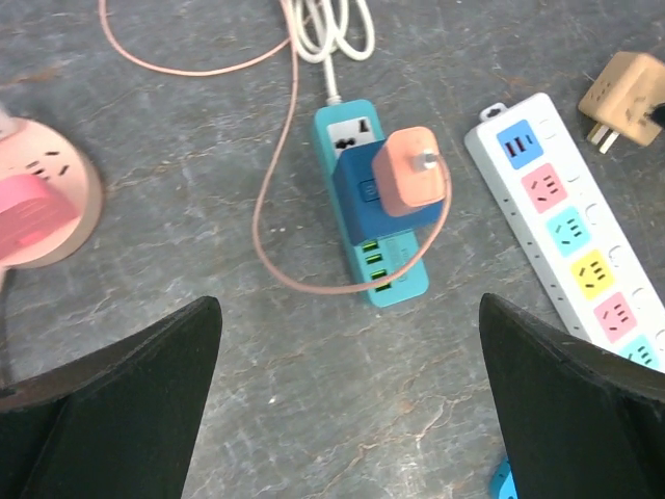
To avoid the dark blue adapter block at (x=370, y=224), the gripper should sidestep left.
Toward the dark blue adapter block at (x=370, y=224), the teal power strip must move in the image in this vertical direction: down.
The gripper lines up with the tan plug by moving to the right.
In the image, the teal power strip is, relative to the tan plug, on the left.
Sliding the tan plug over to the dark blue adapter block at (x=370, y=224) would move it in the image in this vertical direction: down.
